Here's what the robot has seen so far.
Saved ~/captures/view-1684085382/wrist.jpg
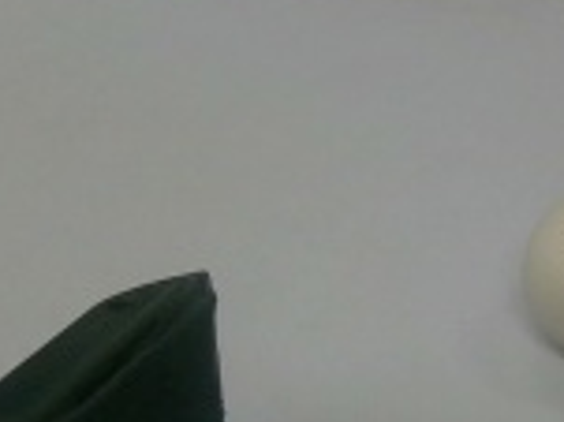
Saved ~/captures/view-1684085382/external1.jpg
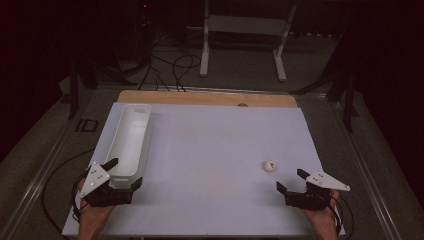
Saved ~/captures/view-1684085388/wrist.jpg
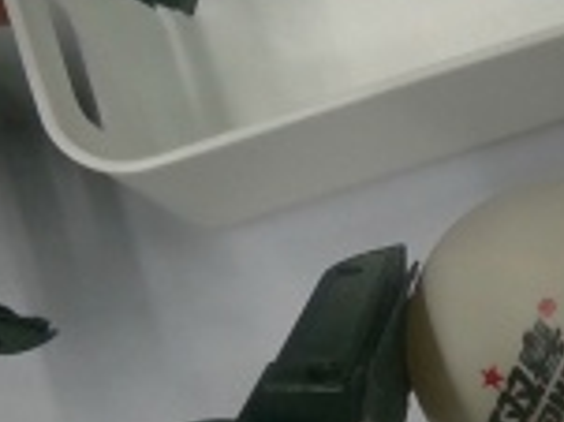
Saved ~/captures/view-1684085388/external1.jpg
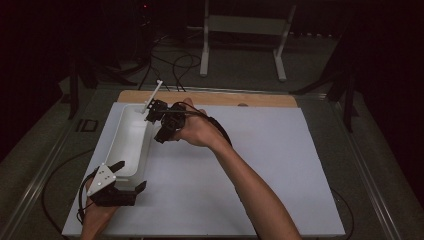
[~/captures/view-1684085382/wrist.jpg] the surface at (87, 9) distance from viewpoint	36.9 cm
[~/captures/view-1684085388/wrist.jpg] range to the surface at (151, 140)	29.7 cm
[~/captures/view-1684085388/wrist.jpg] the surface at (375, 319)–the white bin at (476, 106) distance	16.8 cm
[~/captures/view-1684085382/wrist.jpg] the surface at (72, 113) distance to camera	31.0 cm
